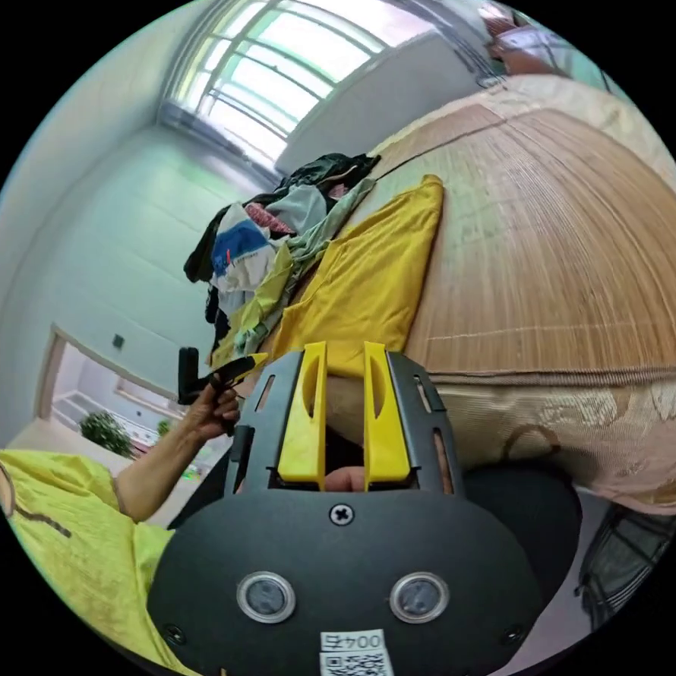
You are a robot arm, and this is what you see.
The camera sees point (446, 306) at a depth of 236 millimeters.
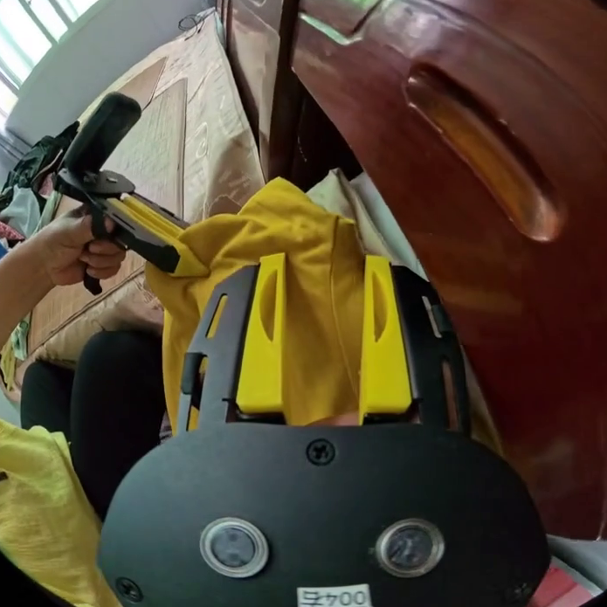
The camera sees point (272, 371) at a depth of 73 millimeters.
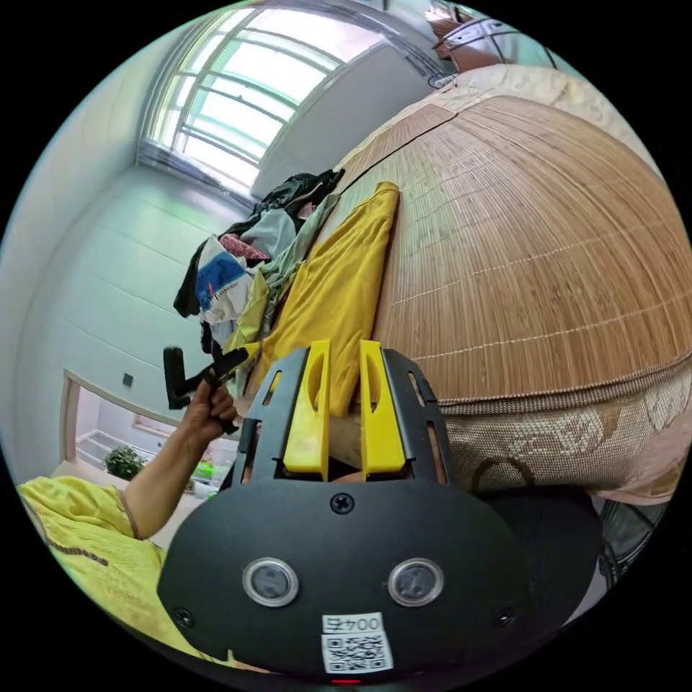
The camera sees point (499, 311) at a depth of 140 millimeters.
